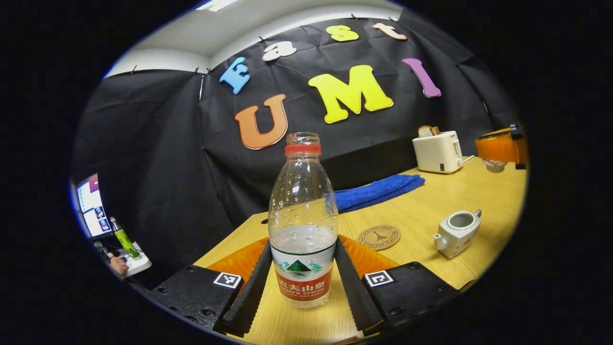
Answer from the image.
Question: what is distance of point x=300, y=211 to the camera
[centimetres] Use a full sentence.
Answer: Measured from the camera, point x=300, y=211 is 9.6 cm away.

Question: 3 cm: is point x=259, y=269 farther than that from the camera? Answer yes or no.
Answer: yes

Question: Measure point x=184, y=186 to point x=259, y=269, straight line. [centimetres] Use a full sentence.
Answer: Point x=184, y=186 and point x=259, y=269 are 71.1 cm apart.

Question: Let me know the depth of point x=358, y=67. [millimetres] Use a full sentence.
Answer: Along the camera's viewing axis, point x=358, y=67 is 521 mm out.

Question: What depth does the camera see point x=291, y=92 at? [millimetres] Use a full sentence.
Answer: Along the camera's viewing axis, point x=291, y=92 is 616 mm out.

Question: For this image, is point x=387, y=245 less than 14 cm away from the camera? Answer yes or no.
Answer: no

